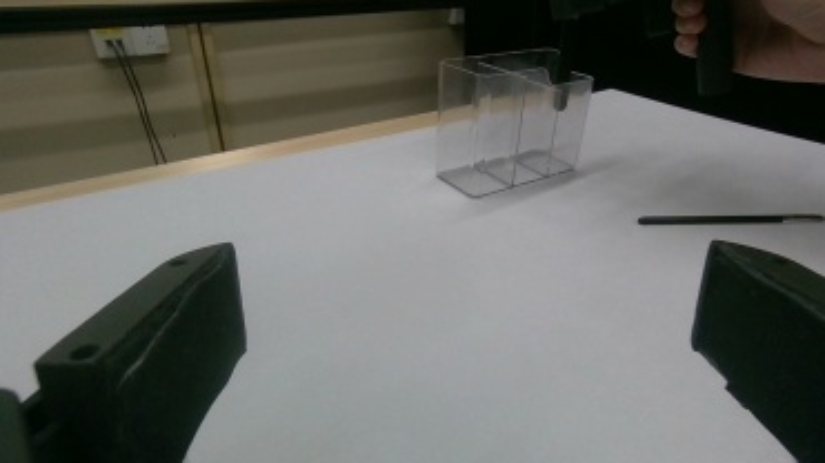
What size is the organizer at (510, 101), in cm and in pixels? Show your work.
Physical span ≈ 12.0 cm
Edge pixels: (514, 52), (514, 185)
Span in the image = 185 - 52 = 133 px
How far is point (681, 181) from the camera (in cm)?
43.4
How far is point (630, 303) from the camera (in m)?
0.284
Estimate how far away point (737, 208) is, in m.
0.393
